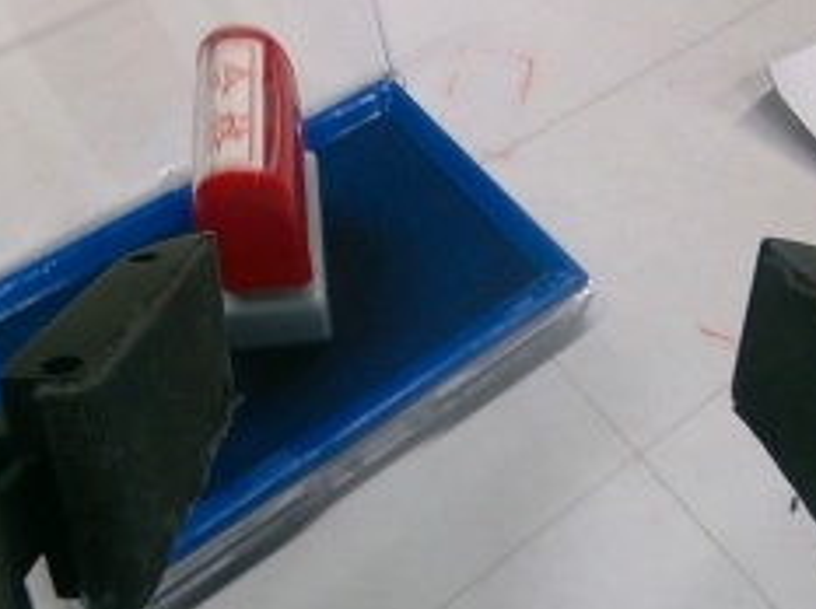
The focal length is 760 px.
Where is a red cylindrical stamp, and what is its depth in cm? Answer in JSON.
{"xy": [250, 148], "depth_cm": 13.5}
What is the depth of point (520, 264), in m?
0.190
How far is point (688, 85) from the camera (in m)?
0.240
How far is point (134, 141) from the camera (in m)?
0.221
